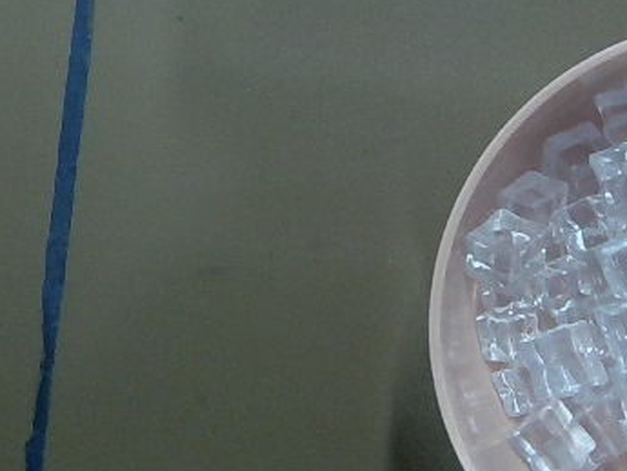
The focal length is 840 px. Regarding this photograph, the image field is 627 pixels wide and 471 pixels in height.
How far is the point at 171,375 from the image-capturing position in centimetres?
38.6

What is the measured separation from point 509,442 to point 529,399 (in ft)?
0.060

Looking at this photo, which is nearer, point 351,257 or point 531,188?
point 531,188

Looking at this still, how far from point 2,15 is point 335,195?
6.73 inches

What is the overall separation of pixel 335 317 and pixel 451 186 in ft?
0.254

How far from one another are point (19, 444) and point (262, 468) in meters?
0.111

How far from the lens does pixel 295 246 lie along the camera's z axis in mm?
376

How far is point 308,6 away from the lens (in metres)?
0.369

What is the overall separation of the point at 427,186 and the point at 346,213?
38 millimetres

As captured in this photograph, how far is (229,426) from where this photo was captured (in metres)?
0.385

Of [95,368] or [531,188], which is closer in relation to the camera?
[531,188]

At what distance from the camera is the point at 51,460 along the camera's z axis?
0.395 meters

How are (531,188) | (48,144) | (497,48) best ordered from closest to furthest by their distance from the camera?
(531,188) → (497,48) → (48,144)

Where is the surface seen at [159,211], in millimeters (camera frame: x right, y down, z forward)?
(-69, -11, 382)

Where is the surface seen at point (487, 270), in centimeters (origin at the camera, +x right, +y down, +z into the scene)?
(6.7, 1.3, 32.0)

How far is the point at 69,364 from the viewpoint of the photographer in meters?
0.391

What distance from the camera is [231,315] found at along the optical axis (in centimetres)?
38.1

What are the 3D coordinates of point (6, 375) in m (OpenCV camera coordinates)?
(-0.137, 0.062, 0.395)

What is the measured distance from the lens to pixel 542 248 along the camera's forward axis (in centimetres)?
32.0

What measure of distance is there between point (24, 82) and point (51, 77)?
0.042 feet

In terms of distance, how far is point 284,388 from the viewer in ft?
1.249

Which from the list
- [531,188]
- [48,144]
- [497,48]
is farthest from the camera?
[48,144]
